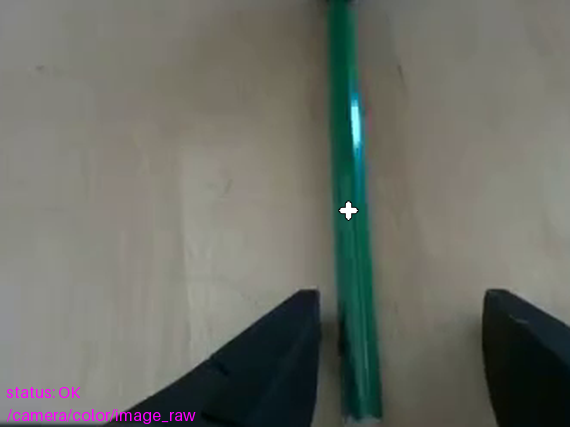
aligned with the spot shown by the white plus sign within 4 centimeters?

Yes.

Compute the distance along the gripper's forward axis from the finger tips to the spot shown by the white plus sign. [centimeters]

1.5 centimeters.

